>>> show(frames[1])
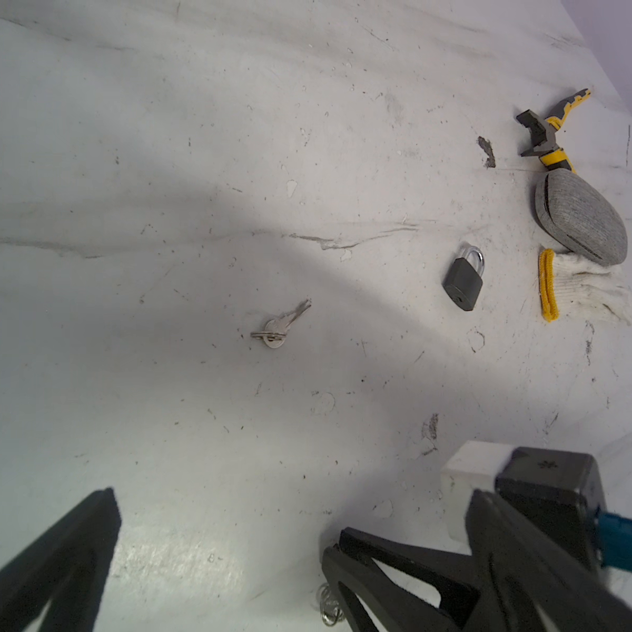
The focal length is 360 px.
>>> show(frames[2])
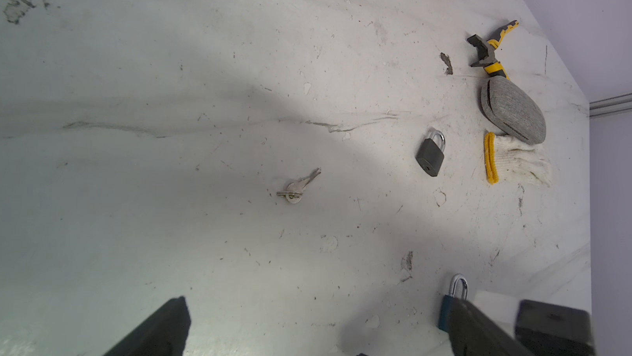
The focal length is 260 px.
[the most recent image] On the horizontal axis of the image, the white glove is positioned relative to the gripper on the right.
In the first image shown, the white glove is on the right.
